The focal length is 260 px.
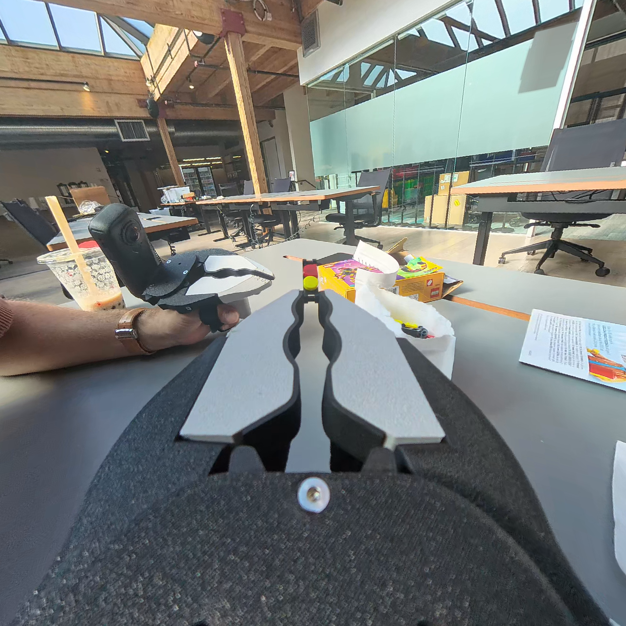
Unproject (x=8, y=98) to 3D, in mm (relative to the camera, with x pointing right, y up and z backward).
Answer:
(-5655, 3993, -4885)

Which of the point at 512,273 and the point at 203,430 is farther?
the point at 512,273

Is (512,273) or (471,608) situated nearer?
(471,608)

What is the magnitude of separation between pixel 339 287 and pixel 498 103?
12.847 ft

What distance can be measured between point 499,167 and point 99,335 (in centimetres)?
420.6

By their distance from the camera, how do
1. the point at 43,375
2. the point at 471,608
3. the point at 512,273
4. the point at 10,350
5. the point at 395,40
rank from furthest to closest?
the point at 395,40, the point at 512,273, the point at 43,375, the point at 10,350, the point at 471,608

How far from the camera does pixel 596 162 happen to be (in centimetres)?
200.2

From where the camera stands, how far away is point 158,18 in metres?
3.26

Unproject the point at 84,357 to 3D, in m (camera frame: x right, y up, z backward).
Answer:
(-0.293, -0.057, -0.336)

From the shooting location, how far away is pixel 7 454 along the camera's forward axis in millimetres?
238

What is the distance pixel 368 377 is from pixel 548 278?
0.52 meters

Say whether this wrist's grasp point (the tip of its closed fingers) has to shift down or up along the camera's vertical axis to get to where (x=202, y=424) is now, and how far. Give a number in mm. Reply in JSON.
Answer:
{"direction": "down", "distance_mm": 38}

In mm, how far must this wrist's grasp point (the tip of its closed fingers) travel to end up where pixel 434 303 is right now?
315

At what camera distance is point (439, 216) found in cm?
405.0

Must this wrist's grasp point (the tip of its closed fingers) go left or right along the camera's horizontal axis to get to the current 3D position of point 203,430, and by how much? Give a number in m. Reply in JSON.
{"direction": "left", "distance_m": 0.026}

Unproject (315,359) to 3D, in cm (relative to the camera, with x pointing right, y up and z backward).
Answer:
(0.3, -5.5, -31.0)

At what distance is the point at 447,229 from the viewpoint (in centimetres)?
392.0

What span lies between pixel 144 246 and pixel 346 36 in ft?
17.36

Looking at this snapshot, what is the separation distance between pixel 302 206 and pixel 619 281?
254.1cm

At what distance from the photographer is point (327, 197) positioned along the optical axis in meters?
2.31

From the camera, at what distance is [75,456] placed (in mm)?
228

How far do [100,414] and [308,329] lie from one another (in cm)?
25.0

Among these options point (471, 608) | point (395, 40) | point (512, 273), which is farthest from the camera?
point (395, 40)

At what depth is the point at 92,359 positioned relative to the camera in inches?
13.52

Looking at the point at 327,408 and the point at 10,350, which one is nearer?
the point at 327,408

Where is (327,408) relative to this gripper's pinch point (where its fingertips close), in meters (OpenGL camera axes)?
(0.005, -0.037, 0.068)

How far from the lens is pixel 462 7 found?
282.0 cm
